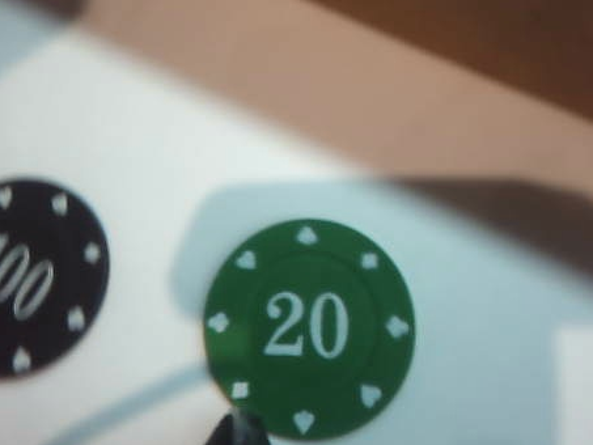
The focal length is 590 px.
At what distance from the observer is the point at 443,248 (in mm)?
110

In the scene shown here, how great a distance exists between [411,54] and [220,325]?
0.07m

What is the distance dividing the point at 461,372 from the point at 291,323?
1.22 inches

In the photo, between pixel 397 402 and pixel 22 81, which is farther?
pixel 22 81

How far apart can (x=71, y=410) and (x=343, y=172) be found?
0.07m

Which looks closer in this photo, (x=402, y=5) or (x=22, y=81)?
(x=402, y=5)

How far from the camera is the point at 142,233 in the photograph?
0.12 meters

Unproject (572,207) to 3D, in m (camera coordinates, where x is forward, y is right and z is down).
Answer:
(0.109, 0.050, -0.003)

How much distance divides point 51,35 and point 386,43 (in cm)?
7.3

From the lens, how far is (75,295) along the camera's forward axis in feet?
0.38

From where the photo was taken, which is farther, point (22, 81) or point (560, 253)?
point (22, 81)

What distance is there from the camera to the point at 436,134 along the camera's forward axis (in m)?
0.11

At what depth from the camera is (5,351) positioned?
116 mm

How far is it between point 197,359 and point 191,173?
36mm

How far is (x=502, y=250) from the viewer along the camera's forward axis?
0.357 ft

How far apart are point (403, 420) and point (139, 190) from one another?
0.07 m

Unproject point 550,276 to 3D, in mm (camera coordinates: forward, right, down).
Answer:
(107, 45, 10)

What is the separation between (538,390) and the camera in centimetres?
10.4

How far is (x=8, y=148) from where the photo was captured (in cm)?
12.5

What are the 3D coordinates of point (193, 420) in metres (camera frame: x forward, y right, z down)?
(0.110, -0.019, 0.036)

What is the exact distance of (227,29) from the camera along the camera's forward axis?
12.4 cm
